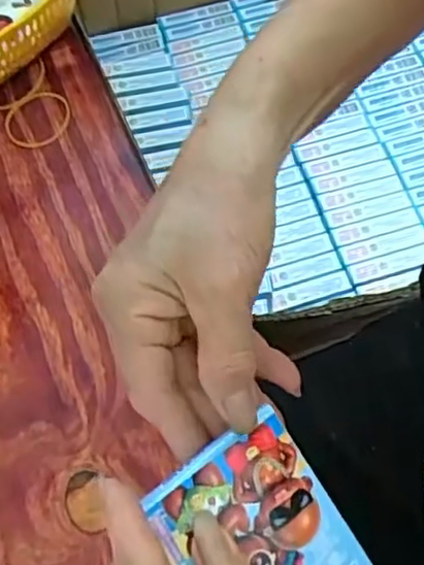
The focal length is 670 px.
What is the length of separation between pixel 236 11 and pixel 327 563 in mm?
680

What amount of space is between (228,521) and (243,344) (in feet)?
0.216

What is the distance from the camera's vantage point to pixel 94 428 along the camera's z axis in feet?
1.190

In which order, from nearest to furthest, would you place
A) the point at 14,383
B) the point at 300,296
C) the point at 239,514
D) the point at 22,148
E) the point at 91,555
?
the point at 239,514 → the point at 91,555 → the point at 14,383 → the point at 22,148 → the point at 300,296

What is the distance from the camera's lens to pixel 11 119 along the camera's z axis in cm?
44.9

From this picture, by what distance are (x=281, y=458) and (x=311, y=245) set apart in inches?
16.08

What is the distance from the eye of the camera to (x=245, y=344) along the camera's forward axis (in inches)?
10.13

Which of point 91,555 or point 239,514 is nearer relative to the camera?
point 239,514

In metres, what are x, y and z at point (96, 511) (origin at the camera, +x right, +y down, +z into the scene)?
(-0.058, 0.114, 0.348)

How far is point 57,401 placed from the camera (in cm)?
36.8

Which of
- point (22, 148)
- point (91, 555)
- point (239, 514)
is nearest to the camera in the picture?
point (239, 514)

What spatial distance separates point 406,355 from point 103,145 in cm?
27.6

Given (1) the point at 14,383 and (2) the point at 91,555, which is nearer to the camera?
(2) the point at 91,555

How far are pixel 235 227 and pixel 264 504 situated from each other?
10.7 centimetres

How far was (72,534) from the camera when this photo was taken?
34.3 cm

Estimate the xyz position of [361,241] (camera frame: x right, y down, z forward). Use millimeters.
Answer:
(148, -41, 658)

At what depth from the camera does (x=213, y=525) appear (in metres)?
0.255

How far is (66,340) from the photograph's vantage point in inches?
15.06

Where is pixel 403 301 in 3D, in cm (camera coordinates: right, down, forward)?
(14.4, 1.4, 50.4)

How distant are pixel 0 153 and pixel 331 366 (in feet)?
0.930

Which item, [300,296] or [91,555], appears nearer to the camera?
[91,555]

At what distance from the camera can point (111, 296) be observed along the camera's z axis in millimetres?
251

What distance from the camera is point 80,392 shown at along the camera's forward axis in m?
0.370
